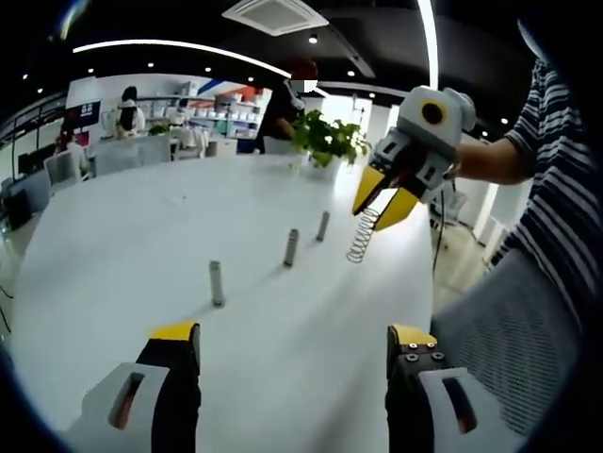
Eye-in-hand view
In this picture, how far from the camera is the surface at [386, 175]? Round it. Tell me briefly. Answer: Close to 0.17 m.
For my depth test, please say which of the surface at [382, 360] and the surface at [464, 209] is the farther object. Tell me briefly. Answer: The more distant is the surface at [464, 209].
what depth is the surface at [228, 288] at
Round it. Tell me briefly. Answer: 0.23 m or so.
How far does the surface at [307, 166] lie from the point of view of this shot? Round it. Tell me briefly. Answer: Its depth is about 0.88 m.
Does the surface at [362, 81] fall at a range of less than 1.9 m from the camera? Answer: No
